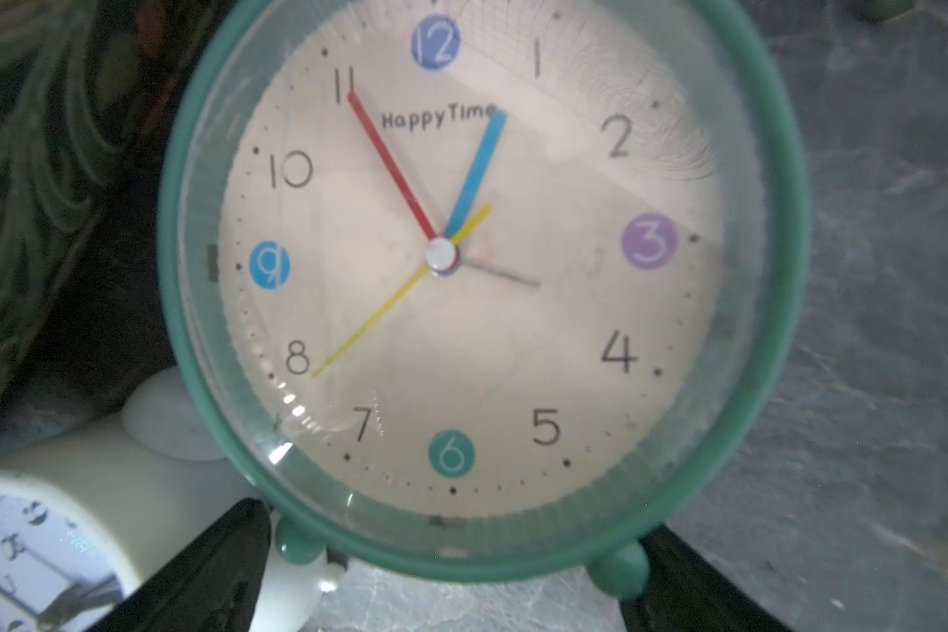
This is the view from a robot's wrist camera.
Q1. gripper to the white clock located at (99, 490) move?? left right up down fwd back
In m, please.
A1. Left 0.080 meters, up 0.015 meters and back 0.005 meters.

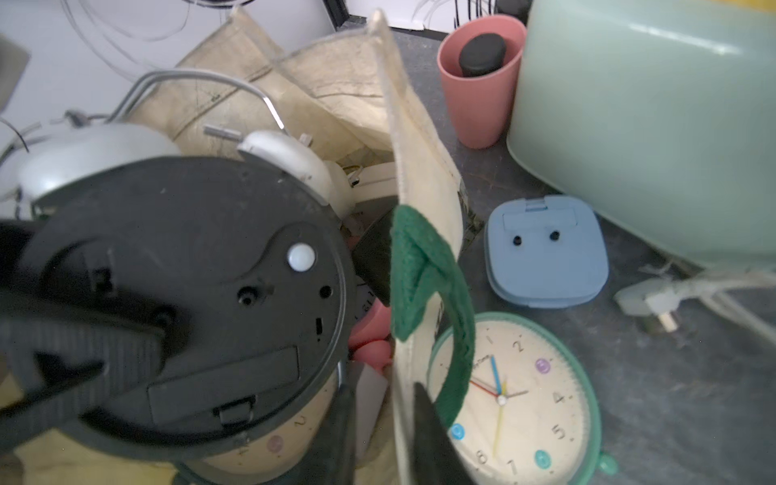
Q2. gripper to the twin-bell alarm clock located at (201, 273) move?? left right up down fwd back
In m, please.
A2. Left 0.066 meters, up 0.034 meters and forward 0.020 meters.

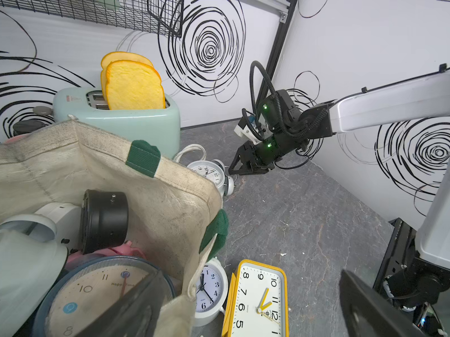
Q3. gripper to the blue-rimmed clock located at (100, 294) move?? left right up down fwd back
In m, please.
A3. Left 0.165 meters, down 0.118 meters and forward 0.063 meters.

